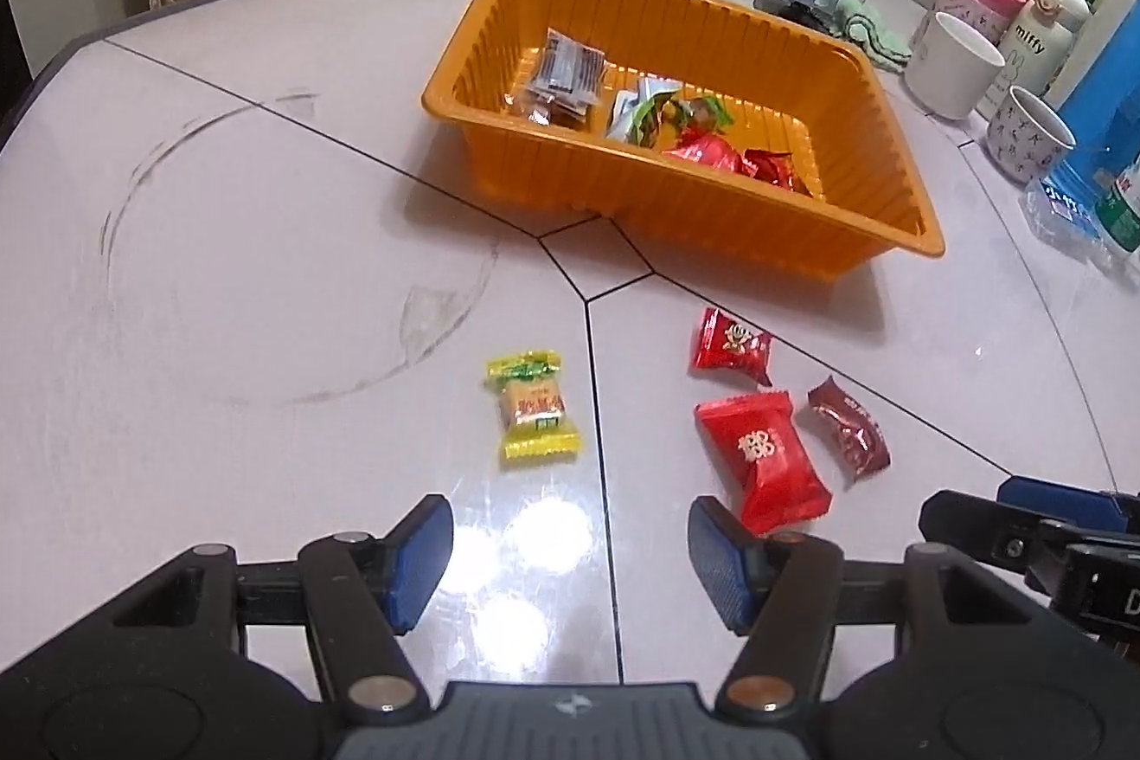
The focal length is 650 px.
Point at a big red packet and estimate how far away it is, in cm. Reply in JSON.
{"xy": [762, 456], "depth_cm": 25.6}
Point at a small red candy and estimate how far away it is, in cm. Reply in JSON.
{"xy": [729, 348], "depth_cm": 29.6}
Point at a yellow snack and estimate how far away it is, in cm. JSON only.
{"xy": [533, 409], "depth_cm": 25.9}
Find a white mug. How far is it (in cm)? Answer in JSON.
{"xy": [954, 64], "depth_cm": 47.9}
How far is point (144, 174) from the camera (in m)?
0.298
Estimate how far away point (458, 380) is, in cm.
27.5
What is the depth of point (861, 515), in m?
0.281
